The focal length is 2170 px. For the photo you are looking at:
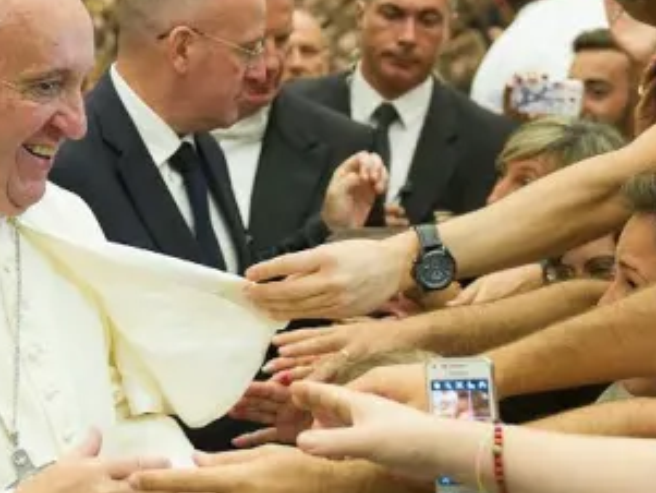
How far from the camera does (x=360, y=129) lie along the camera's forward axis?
5745mm

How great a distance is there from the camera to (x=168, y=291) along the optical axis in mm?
3577

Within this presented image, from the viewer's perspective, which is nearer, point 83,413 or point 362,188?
point 83,413

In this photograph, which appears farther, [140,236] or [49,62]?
[140,236]

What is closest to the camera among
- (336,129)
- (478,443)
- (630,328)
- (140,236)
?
(478,443)

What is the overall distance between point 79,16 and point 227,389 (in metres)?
0.69

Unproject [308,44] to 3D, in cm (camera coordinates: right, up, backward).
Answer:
(-7, 71, -766)

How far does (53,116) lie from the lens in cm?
327

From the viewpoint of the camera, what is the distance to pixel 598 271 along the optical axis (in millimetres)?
4438

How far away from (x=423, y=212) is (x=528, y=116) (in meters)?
0.63

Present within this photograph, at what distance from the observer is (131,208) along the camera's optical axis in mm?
4633

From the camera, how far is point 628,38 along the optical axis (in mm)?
6582

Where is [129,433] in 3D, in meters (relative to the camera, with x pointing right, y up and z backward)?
(-0.33, -0.31, -3.56)

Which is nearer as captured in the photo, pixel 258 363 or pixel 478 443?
pixel 478 443

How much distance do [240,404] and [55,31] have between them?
35.1 inches

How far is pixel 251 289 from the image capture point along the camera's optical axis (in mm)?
3646

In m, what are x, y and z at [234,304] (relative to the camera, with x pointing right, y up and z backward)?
(-0.16, -0.10, -3.64)

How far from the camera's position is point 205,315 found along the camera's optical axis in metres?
3.60

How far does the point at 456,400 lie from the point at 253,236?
2.08 metres

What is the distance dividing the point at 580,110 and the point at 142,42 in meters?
1.97

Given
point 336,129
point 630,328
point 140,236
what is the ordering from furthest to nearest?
point 336,129
point 140,236
point 630,328

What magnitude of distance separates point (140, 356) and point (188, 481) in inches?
21.5

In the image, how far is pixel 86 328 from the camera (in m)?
3.54
